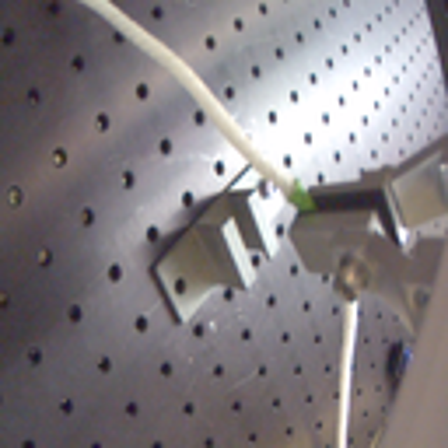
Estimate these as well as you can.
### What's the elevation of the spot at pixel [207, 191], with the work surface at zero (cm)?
It's 0.0 cm up.

